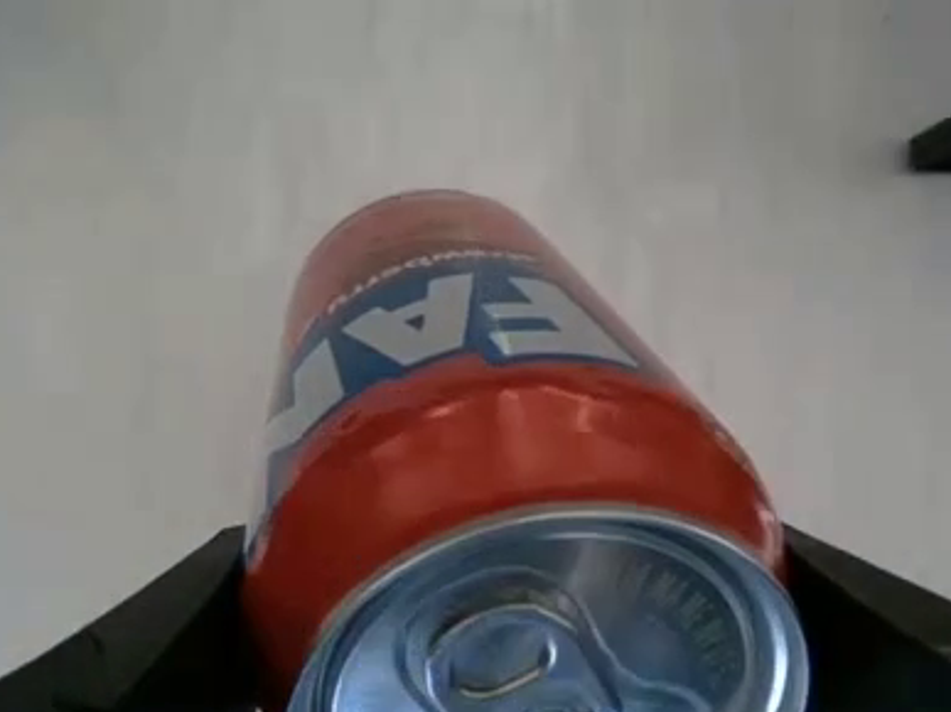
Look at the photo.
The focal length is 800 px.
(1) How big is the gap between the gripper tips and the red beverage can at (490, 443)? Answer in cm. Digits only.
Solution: 4.3
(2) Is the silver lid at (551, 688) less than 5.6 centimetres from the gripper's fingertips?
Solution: Yep
